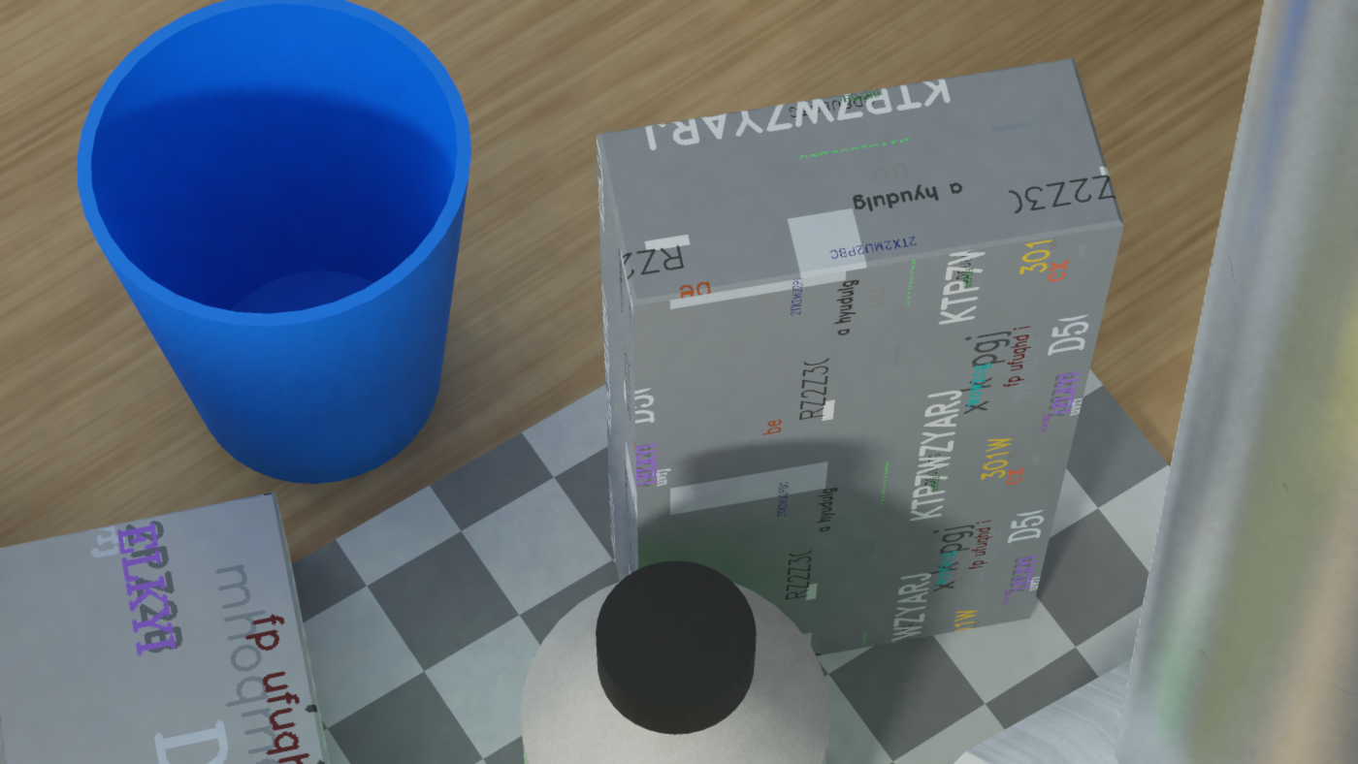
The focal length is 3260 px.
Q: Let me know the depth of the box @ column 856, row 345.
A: 613 mm.
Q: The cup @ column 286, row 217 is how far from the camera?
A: 770 mm.
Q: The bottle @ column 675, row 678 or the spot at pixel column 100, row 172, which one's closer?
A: The bottle @ column 675, row 678.
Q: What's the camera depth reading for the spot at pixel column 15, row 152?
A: 808 mm.
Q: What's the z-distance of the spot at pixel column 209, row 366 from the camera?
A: 704 mm.
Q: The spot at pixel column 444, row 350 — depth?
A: 782 mm.
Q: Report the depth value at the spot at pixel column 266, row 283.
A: 786 mm.
